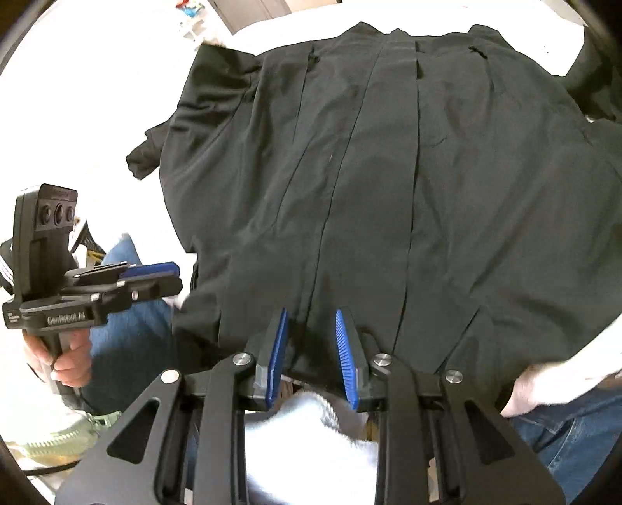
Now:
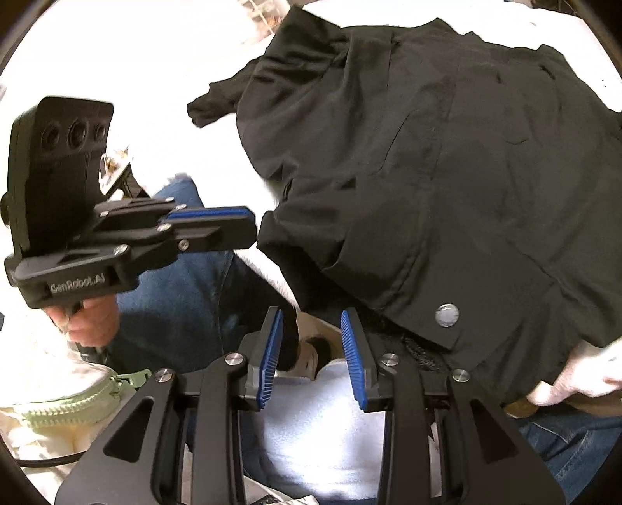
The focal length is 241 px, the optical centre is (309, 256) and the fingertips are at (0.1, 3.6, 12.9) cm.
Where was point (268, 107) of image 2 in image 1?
[184, 158]
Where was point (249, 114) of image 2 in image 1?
[168, 170]
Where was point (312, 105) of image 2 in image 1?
[224, 149]
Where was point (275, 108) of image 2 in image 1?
[190, 158]
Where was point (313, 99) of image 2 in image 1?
[225, 142]
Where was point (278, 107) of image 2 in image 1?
[193, 158]
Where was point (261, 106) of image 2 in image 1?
[177, 159]
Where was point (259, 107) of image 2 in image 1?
[176, 161]
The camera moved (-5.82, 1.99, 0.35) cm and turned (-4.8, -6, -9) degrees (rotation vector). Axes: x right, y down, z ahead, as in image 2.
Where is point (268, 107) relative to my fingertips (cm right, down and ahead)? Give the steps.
Match in image 1: (184, 158)
Lens distortion: too large to triangulate
Estimated depth ~ 25.7 cm
Right of the camera ~ -5.2 cm
Down from the camera ~ -18.8 cm
From the fingertips = (right, down, depth) - fingertips = (-5.2, -18.8, 25.7) - (0.1, 3.6, 12.9) = (-5.3, -22.4, 12.8) cm
Would the fingertips close on that exact spot? no
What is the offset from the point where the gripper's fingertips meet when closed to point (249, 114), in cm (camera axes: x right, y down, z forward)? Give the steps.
Match in image 1: (168, 170)
Lens distortion: too large to triangulate
Estimated depth ~ 26.3 cm
Right of the camera ~ -7.8 cm
Down from the camera ~ -18.2 cm
From the fingertips = (right, down, depth) - fingertips = (-7.8, -18.2, 26.3) - (0.1, 3.6, 12.9) = (-7.9, -21.8, 13.4) cm
Would the fingertips close on that exact spot? no
